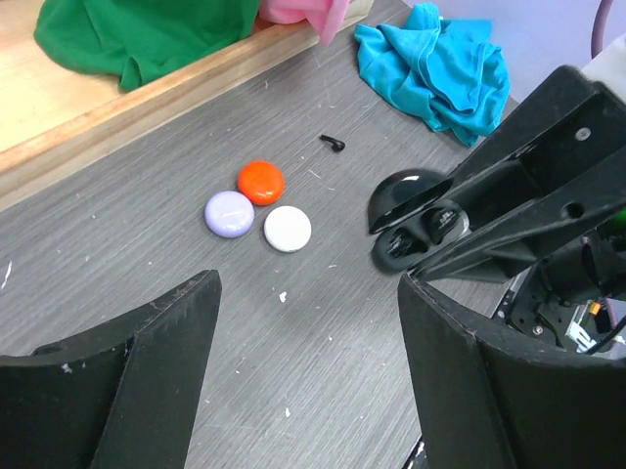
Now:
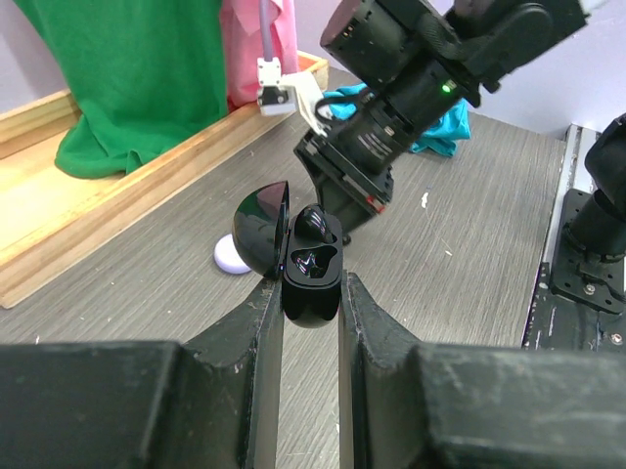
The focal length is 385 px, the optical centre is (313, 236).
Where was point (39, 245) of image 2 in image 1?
[16, 167]
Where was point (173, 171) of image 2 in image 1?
[176, 96]
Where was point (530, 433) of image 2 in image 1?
on the gripper
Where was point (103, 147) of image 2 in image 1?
[96, 31]
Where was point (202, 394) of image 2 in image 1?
on the gripper
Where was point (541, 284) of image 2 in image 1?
[499, 312]
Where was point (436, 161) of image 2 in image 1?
[453, 149]
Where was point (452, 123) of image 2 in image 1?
[484, 118]
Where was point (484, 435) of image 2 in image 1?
on the gripper
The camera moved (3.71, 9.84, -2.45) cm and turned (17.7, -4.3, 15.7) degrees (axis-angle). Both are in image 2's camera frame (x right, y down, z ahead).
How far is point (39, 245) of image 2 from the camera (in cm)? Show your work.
Same point in image 1: (16, 167)
Lens distortion: small
With the camera's turn undone = (16, 167) rotated by (-17.7, 4.3, -15.7) degrees = (62, 363)
Parallax in y = 363 − 245 = 118 px
Pixels from centre = 363 − 236 = 127 px
Depth = (focal length × move down − pixels from centre × move ahead) ÷ parallax = (385 × 9.84 − 127 × (-2.45)) ÷ 118 = (3788.4 − (-311.15)) ÷ 118 = 4099.55 ÷ 118 = 34.7 cm
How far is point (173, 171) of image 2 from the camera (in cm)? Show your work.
Same point in image 1: (176, 96)
Lens distortion: small
With the camera's turn undone = (176, 96) rotated by (-17.7, 4.3, -15.7) degrees = (198, 256)
Parallax in y = 256 − 171 = 85 px
Pixels from centre = 256 − 236 = 20 px
Depth = (focal length × move down − pixels from centre × move ahead) ÷ parallax = (385 × 9.84 − 20 × (-2.45)) ÷ 85 = (3788.4 − (-49)) ÷ 85 = 3837.4 ÷ 85 = 45.1 cm
